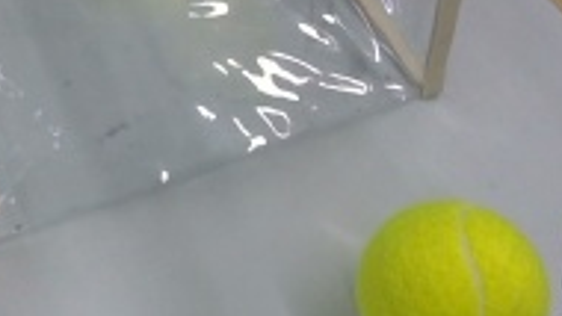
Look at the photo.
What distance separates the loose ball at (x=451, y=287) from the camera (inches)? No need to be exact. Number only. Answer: 9
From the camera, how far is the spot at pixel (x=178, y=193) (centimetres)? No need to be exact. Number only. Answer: 29
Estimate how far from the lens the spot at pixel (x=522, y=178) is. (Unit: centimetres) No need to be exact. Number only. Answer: 32
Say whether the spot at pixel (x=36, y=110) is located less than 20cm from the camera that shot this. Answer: No
